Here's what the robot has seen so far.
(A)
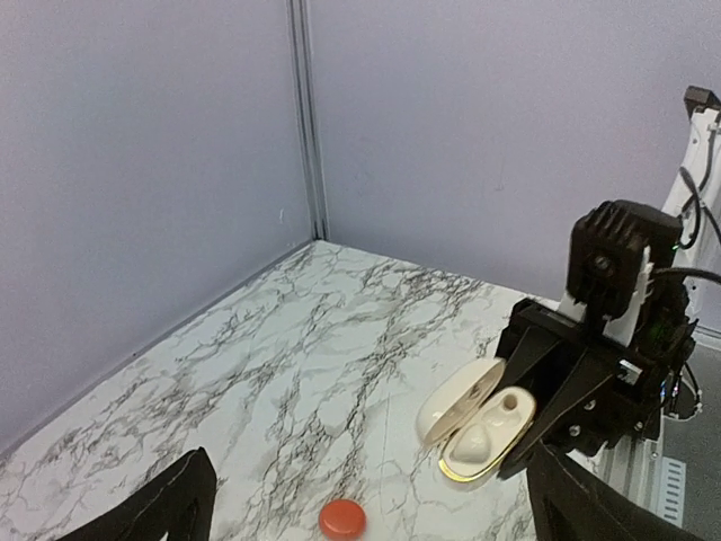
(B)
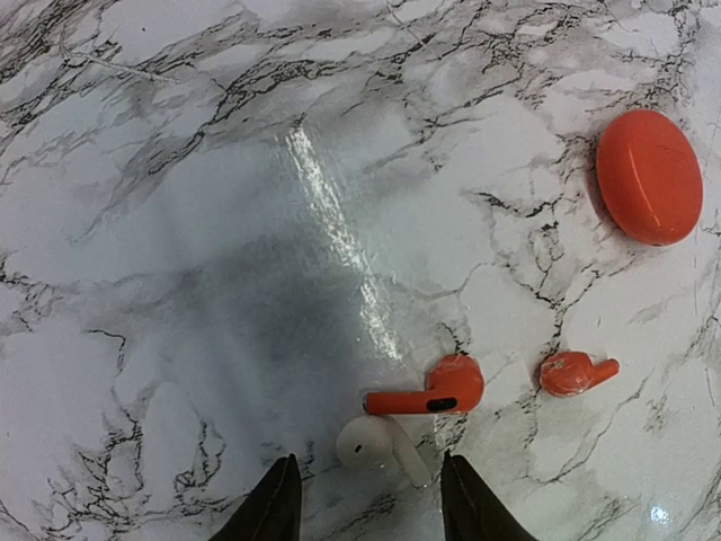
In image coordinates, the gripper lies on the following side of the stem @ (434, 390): left.
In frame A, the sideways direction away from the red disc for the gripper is right.
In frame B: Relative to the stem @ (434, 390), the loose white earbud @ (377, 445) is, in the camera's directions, 1.5 cm to the left, 1.7 cm down and 0.2 cm forward.
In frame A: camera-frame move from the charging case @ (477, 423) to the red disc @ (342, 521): 7.4 cm to the left, 18.1 cm down and 17.7 cm forward
